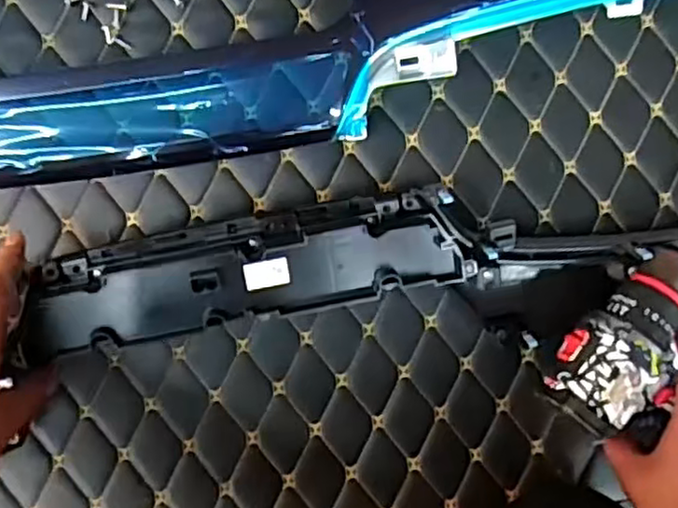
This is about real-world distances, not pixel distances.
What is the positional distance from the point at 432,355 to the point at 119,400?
0.25m

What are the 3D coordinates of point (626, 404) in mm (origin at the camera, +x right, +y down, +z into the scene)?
(197, 102, 495)

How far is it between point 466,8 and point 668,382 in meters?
0.31

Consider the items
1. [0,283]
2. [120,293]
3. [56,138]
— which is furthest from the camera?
[56,138]

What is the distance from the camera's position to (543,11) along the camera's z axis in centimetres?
50.8

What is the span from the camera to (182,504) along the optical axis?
543 mm

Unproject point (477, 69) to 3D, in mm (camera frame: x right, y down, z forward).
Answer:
(110, -148, 545)

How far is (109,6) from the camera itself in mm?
506

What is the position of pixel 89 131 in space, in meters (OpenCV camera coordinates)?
(-0.195, -0.095, 0.514)

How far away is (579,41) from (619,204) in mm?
135

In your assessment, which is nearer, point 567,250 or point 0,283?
point 0,283

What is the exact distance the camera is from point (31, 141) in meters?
0.51

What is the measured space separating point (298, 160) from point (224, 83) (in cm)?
8.4

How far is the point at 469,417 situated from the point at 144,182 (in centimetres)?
31.8

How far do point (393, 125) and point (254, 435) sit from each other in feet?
0.88

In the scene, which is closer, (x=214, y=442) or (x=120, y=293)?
(x=120, y=293)

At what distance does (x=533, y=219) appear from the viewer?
1.830ft

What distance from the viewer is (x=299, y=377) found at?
54.7cm

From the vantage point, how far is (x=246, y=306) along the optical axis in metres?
0.48

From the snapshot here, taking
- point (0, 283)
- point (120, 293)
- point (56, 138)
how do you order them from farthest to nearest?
point (56, 138) → point (120, 293) → point (0, 283)

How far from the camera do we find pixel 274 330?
0.54 m

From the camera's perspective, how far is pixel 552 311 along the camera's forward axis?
1.912 ft

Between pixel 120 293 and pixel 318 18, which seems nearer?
pixel 120 293
